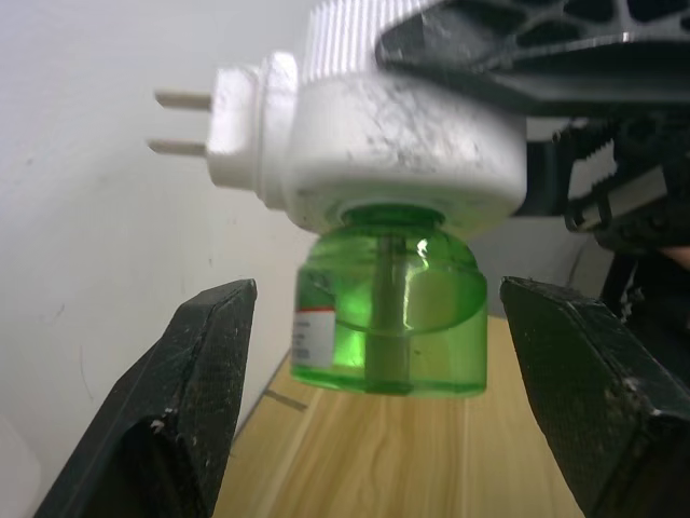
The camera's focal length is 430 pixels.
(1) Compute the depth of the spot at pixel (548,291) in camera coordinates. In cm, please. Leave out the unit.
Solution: 8.6
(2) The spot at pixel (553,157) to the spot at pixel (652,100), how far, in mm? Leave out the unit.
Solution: 60
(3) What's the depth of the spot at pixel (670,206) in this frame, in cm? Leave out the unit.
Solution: 10.9
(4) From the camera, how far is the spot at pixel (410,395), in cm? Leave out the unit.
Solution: 8.9
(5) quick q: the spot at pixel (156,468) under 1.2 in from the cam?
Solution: No
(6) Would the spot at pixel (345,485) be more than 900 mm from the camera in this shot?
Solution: No
